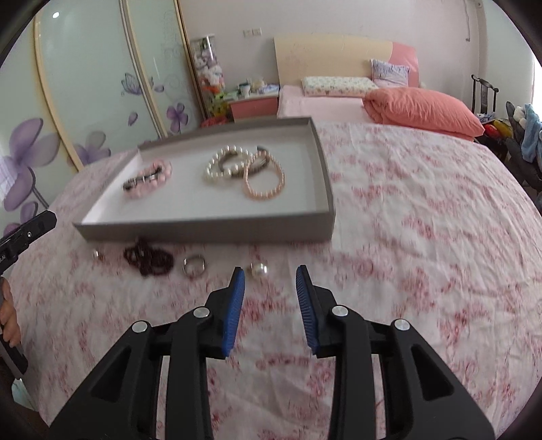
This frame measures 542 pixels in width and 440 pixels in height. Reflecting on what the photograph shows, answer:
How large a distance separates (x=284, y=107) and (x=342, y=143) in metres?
1.25

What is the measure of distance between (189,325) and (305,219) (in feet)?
0.35

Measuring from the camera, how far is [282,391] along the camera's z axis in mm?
95

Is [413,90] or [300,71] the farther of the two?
[300,71]

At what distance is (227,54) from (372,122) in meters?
1.61

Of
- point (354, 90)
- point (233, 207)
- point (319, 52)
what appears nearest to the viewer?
point (233, 207)

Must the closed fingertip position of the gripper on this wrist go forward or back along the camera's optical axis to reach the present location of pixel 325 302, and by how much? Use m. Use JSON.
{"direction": "back", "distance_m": 0.045}

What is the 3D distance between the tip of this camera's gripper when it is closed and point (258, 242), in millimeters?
48

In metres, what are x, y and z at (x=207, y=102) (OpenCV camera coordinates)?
(-0.664, -1.237, 1.883)

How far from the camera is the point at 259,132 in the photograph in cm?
30.4

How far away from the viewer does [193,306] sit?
5.61 inches

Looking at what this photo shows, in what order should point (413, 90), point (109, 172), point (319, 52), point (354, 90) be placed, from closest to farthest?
1. point (109, 172)
2. point (413, 90)
3. point (354, 90)
4. point (319, 52)

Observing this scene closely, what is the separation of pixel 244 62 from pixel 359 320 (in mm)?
2300

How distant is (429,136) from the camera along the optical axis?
0.29 meters

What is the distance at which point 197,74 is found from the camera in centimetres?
164.4

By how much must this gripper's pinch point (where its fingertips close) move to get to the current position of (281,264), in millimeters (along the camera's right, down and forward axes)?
(8, -2, 31)

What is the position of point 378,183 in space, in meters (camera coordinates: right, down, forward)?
(0.122, -0.041, 0.211)

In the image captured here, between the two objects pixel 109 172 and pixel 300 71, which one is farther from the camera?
pixel 300 71

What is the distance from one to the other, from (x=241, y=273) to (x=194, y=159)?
9.68 inches

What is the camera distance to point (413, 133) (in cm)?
29.9

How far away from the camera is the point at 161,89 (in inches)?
50.89

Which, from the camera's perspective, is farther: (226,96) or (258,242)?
(226,96)

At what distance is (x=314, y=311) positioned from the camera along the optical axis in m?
0.08

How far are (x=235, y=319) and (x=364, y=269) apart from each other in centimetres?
10.6

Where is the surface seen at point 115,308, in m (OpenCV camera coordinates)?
(-0.146, 0.083, 0.142)

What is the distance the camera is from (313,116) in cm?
115.3

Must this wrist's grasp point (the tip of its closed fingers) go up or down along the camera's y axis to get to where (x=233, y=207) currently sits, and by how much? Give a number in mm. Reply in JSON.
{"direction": "up", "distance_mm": 49}
